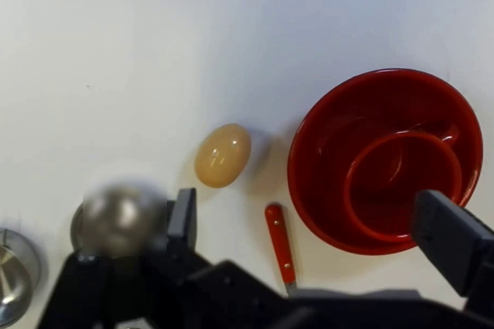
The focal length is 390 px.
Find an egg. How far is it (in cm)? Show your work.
Position in the image: (221, 157)
Edge pixels: (207, 185), (238, 124)
Span in the image = √((238 - 207)² + (185 - 124)²) = 68 px
True span ≈ 6.1 cm
Distance = focal length · true span / span in the image = 390 · 6.1 / 68 = 35.0 cm
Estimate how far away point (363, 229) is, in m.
0.327
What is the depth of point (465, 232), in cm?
12.8
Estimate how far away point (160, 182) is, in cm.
39.3
